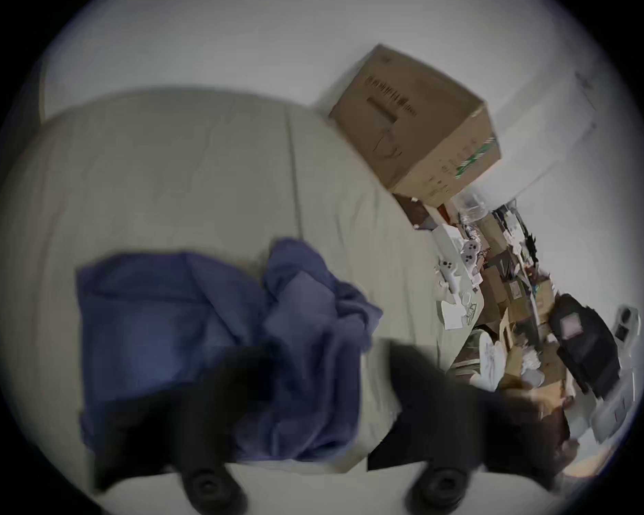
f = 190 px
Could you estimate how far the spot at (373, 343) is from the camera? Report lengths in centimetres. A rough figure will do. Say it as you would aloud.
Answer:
Thirty-two centimetres
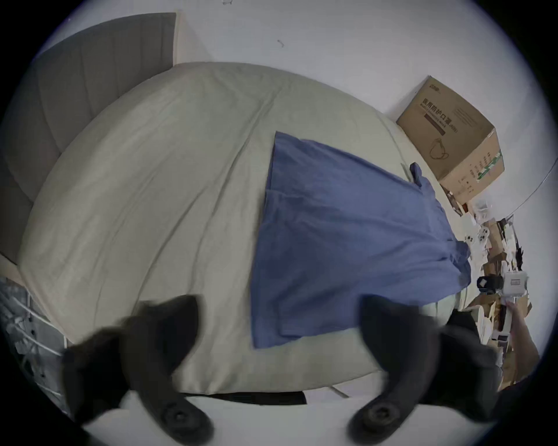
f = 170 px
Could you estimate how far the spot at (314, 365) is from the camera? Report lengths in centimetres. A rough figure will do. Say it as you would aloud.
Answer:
Fourteen centimetres
